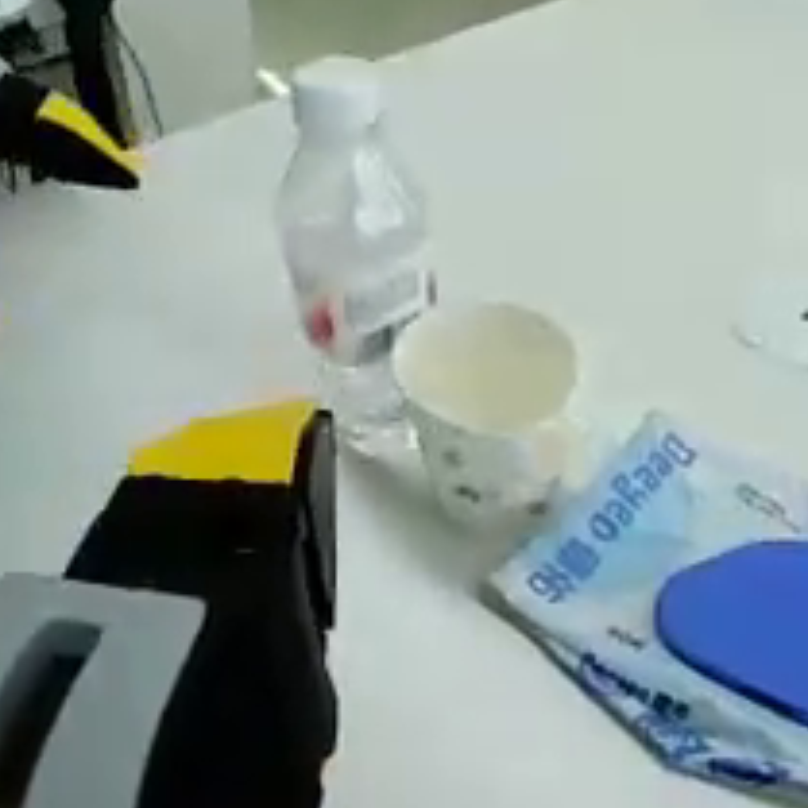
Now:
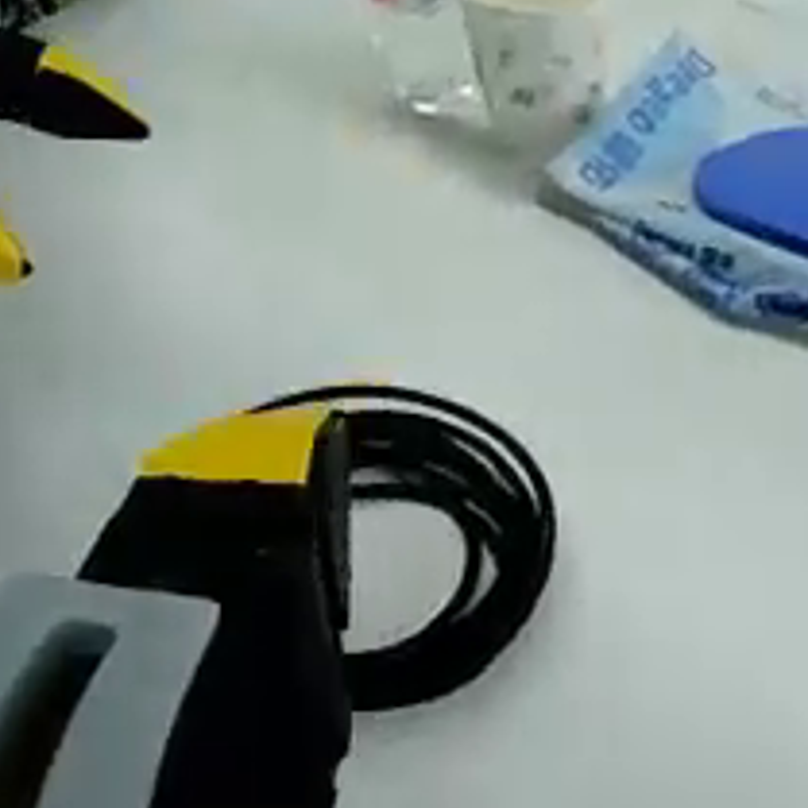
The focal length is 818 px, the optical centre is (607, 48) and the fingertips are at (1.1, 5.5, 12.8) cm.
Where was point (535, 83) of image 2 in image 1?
[482, 485]
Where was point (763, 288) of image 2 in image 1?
[718, 749]
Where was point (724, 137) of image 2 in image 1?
[696, 551]
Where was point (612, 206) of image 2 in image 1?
[561, 630]
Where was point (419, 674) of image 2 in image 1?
out of view
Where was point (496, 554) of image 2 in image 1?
out of view
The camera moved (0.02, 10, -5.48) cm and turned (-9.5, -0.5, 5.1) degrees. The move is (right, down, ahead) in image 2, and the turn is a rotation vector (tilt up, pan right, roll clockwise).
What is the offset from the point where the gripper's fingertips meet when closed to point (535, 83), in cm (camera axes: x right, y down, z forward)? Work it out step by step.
In image 1: (482, 485)
Lens distortion: too large to triangulate
Depth: about 33.7 cm
Right of the camera = (x - centre x) * depth / focal length = (535 - 607) * 33.7 / 818 = -3.0 cm
Down from the camera = (y - centre y) * depth / focal length = (83 - 48) * 33.7 / 818 = 1.4 cm
From the fingertips = (right, down, depth) - fingertips = (-3.0, 1.4, 33.7) - (1.1, 5.5, 12.8) = (-4.1, -4.1, 20.9) cm
Between the fingers? no
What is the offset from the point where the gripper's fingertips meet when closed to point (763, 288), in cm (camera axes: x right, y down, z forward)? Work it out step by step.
In image 1: (718, 749)
Lens distortion: too large to triangulate
Depth: about 27.3 cm
Right of the camera: about 5.5 cm
Down from the camera: about 8.4 cm
From the fingertips = (right, down, depth) - fingertips = (5.5, 8.4, 27.3) - (1.1, 5.5, 12.8) = (4.4, 2.9, 14.5) cm
Between the fingers? no
